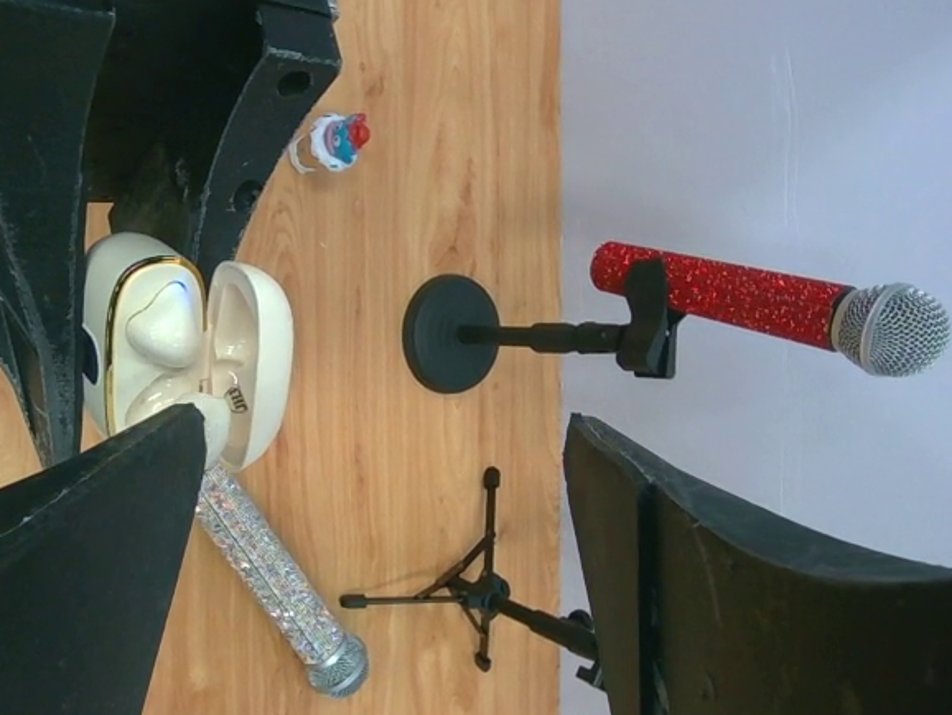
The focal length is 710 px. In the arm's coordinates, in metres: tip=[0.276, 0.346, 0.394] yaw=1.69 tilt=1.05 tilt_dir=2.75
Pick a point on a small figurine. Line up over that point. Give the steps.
Small figurine: pixel (341, 134)
Spot straight below the gripper: (14, 364)
Gap right in the picture ≈ 0.200 m
Gap up in the picture ≈ 0.161 m
Picture right, in the arm's axes = (cos(yaw), sin(yaw)) = (cos(1.69), sin(1.69)) = (-0.119, 0.993)
Picture up, in the arm's axes = (-sin(yaw), cos(yaw)) = (-0.993, -0.119)
Move = gap right × picture right + gap up × picture up = 0.200 × (-0.119, 0.993) + 0.161 × (-0.993, -0.119) = (-0.184, 0.179) m
Target = tip + move = (0.276, 0.346) + (-0.184, 0.179) = (0.092, 0.525) m
Distance to move = √((-0.184)² + 0.179²) = 0.257 m
Already lined up (within 0.02 m)? 0.257 ≥ 0.02, so no
